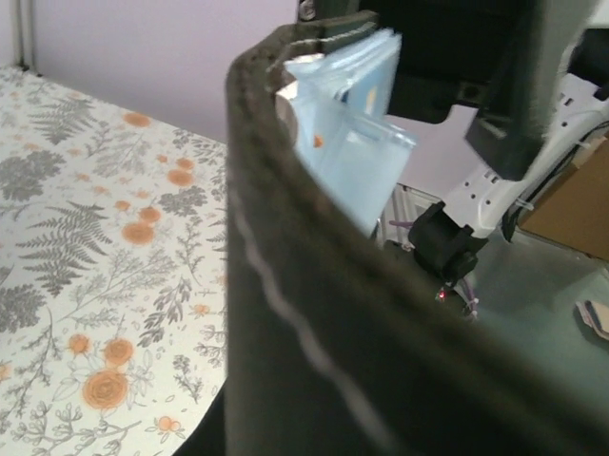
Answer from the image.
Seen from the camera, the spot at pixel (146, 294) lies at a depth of 0.466 m.
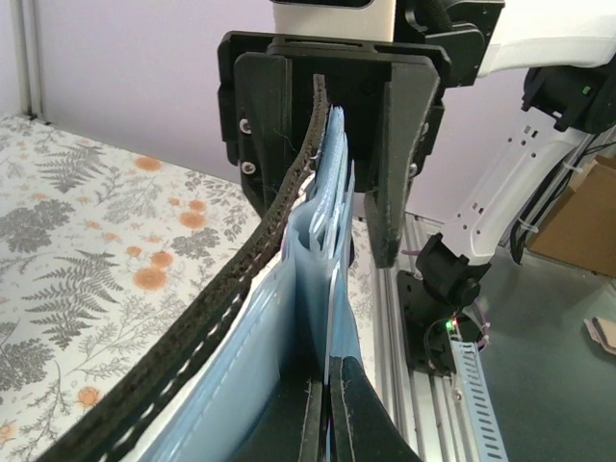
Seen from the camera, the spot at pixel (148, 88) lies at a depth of 0.788 m.
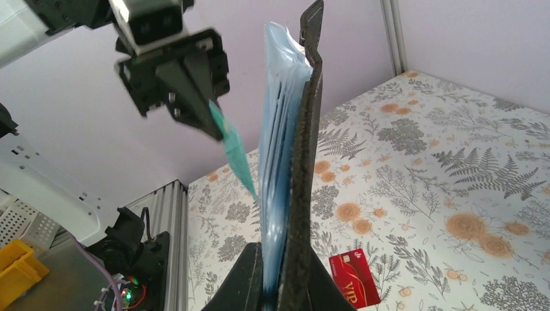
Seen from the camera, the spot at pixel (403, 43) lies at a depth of 0.758 m.
